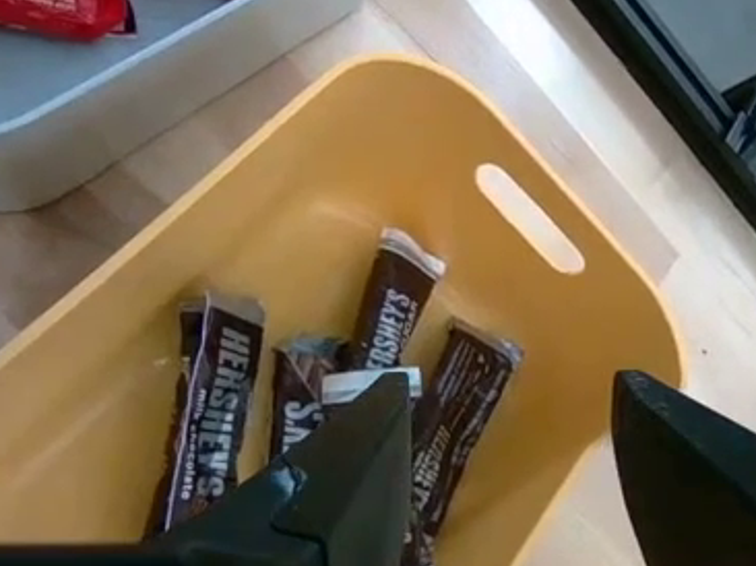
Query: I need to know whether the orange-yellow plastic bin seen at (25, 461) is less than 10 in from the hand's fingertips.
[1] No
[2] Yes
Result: 2
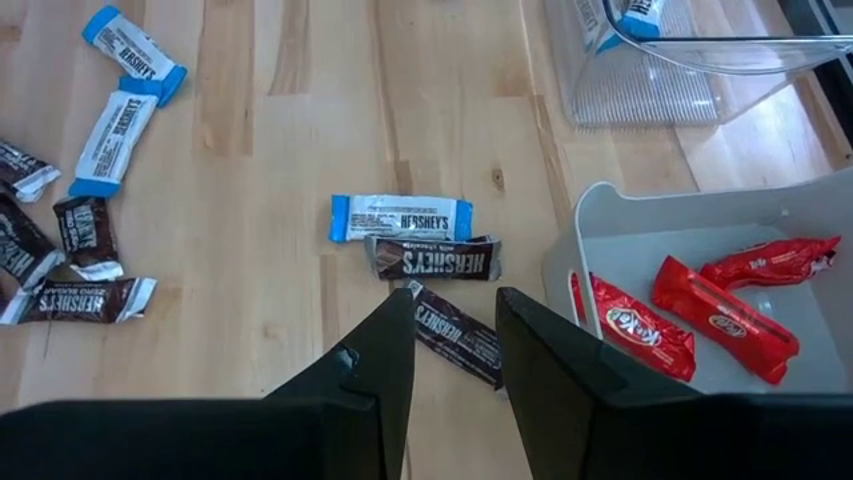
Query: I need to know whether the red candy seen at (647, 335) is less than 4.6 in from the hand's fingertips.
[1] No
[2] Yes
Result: 1
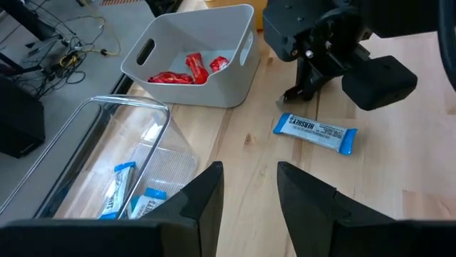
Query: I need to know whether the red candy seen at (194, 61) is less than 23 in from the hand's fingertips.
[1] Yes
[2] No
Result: 1
